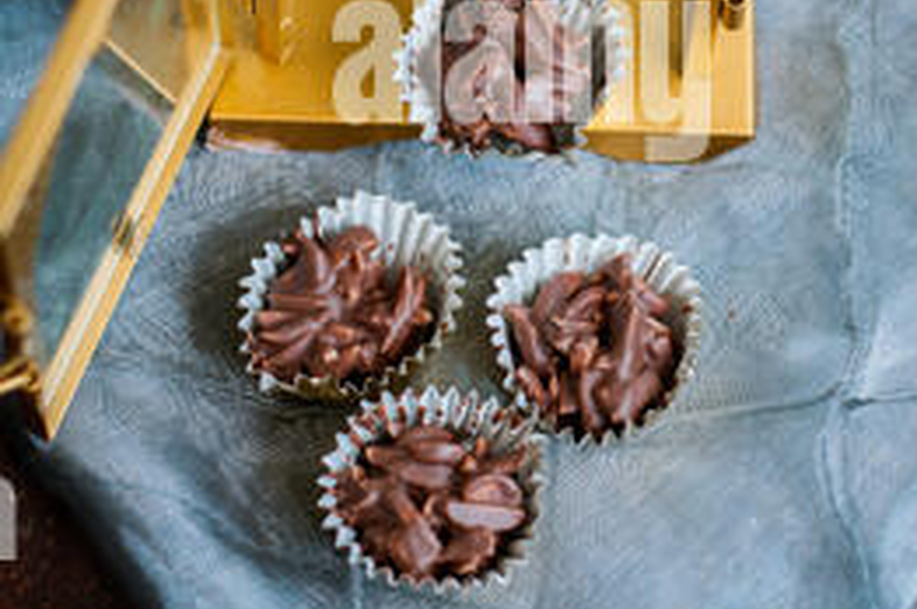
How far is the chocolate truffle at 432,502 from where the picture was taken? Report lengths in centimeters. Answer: Approximately 67.0 cm.
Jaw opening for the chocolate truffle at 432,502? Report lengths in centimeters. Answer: Just about 3.7 cm.
